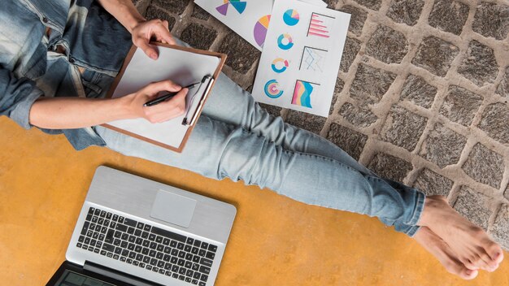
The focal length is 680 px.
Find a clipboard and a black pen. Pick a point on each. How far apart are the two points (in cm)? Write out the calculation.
Clipboard: pixel (180, 75), depth ≈ 146.6 cm
Black pen: pixel (167, 96), depth ≈ 140.1 cm
Gap in the image plane ≈ 5.4 cm
Depth gap = 146.6 - 140.1 = 6.5 cm
Distance = √(gap in the image plane² + depth gap²) = √(5.4² + 6.5²) = 8.5 cm
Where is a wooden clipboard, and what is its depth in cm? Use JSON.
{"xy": [199, 110], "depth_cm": 141.9}
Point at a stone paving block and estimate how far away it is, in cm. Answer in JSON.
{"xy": [435, 55], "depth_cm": 184.8}
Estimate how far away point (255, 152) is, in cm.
156.0
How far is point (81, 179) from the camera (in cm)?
168.4
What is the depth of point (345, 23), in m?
1.88
